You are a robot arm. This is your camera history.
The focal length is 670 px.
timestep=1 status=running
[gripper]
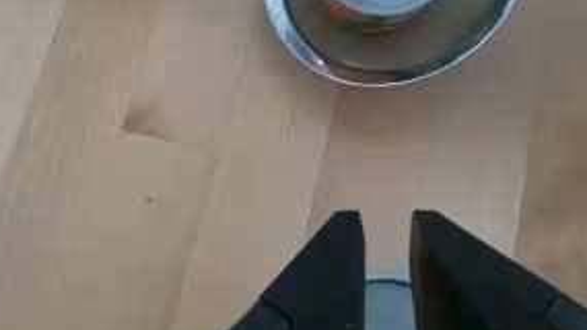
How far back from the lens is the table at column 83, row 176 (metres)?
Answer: 0.302
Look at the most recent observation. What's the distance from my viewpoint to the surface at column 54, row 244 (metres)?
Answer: 0.295
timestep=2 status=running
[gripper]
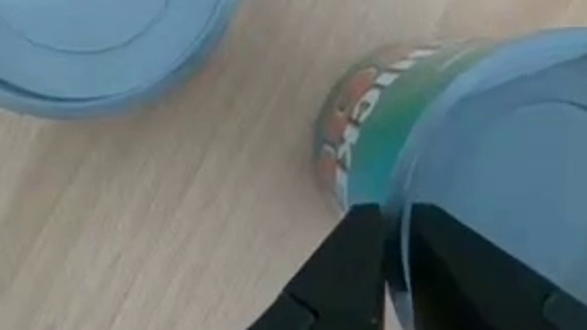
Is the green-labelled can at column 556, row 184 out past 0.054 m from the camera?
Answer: yes
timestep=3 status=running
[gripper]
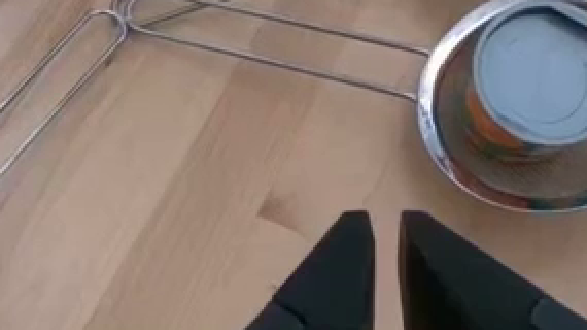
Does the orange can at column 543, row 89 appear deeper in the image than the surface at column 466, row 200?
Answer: no
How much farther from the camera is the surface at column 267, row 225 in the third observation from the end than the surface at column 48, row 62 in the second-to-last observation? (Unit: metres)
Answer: 0.182
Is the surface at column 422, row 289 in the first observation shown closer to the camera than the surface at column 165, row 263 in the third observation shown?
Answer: yes
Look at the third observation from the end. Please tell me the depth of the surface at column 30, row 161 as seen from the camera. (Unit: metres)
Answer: 0.304
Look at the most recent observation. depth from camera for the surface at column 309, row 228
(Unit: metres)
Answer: 0.314
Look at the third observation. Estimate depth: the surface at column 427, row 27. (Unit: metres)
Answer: 0.361
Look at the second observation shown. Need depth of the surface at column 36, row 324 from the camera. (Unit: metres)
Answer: 0.176
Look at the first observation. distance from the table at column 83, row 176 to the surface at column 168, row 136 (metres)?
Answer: 0.041
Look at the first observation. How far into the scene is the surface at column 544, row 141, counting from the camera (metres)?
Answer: 0.301
